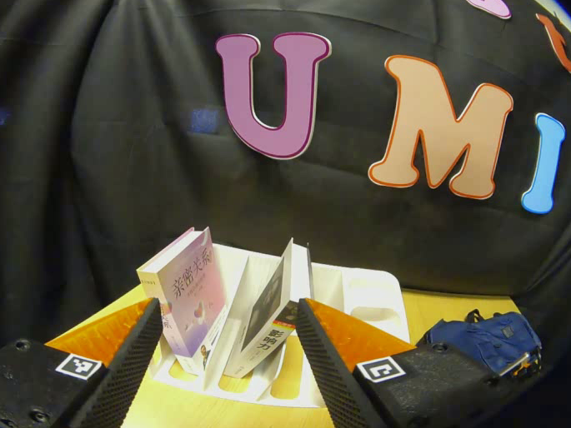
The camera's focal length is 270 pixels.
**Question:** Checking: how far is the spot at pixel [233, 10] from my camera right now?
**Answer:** 44.5 cm

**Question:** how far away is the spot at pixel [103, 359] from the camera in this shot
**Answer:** 6.6 cm

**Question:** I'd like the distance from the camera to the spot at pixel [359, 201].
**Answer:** 59.8 cm

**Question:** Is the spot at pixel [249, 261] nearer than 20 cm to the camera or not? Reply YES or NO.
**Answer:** NO

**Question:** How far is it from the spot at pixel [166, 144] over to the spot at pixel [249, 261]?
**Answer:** 40.1 cm

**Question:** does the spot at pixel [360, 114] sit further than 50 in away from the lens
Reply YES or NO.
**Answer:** NO

